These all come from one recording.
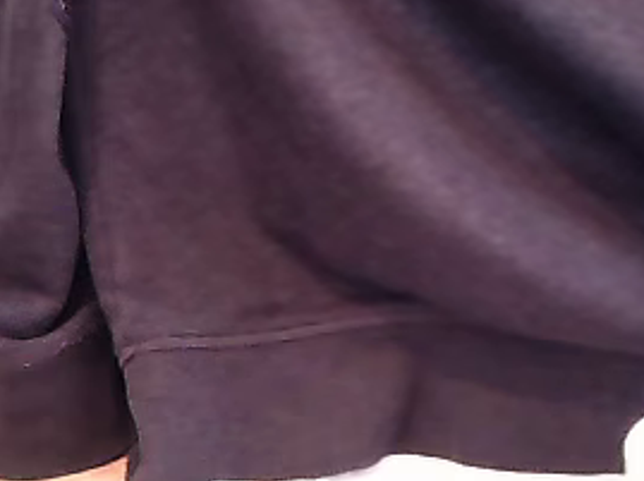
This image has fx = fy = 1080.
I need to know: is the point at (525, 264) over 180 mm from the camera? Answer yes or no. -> yes
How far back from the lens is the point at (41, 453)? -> About 510 mm.
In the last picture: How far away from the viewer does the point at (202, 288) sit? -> 462 mm or so.
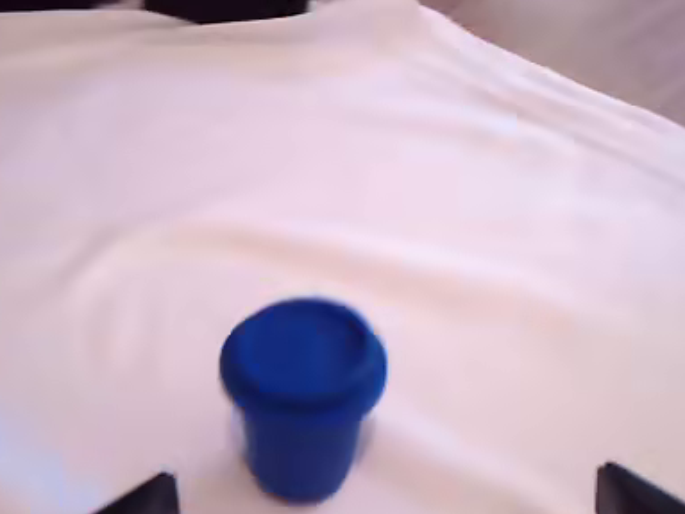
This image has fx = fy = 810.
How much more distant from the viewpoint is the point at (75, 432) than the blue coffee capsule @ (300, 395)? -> The point at (75, 432) is 40 mm farther back.
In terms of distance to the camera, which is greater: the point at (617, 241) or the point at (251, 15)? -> That's the point at (251, 15).
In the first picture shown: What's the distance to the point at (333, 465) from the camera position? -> It's roughly 484 mm from the lens.
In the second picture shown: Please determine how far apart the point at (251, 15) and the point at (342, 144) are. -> It's about 97 mm.
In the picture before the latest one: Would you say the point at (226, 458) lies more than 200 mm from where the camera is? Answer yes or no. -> yes
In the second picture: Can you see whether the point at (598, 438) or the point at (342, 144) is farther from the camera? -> Farther: the point at (342, 144)
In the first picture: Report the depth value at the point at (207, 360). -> Roughly 467 mm.
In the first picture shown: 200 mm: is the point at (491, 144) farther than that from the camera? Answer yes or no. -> yes
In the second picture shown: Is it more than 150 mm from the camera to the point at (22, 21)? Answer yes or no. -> yes
